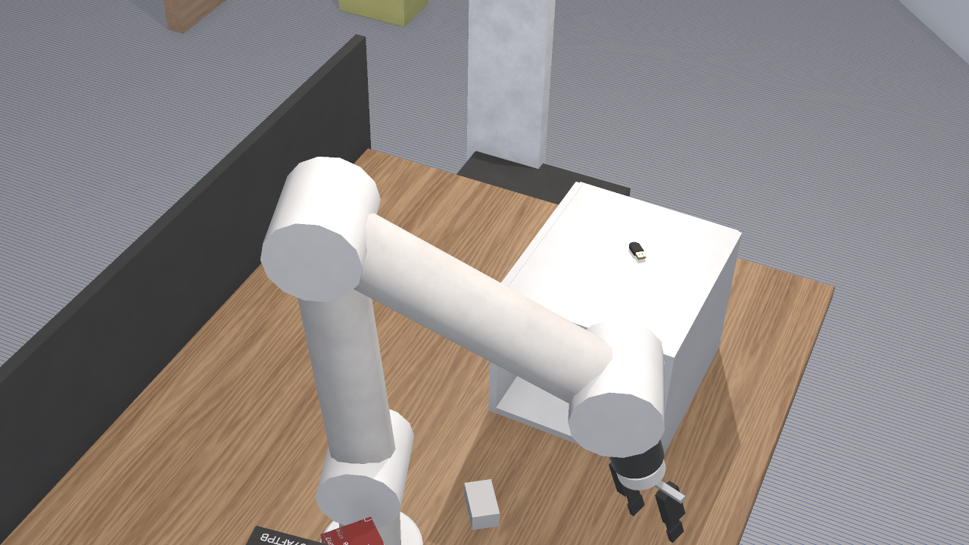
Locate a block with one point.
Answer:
[481, 504]

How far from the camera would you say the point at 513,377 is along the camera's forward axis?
192.0 cm

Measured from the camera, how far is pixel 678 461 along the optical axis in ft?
5.998

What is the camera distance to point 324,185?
1283mm

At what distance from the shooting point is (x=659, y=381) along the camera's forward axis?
1376 mm

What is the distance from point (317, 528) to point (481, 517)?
0.227 m

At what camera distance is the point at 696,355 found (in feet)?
5.964

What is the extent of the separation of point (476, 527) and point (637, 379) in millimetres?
480

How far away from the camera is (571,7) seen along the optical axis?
4.696 m

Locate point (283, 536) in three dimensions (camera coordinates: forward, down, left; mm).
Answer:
(1359, 286, 218)

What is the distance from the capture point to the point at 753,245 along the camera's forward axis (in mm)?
3664

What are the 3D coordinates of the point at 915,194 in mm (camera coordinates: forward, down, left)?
(3865, -240, -1331)

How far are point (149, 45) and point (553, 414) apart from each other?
3.038 metres

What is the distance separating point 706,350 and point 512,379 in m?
0.298

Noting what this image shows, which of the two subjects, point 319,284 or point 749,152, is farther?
point 749,152

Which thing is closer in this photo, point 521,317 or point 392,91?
point 521,317

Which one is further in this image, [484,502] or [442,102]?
[442,102]

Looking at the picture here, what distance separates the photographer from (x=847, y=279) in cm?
355.8
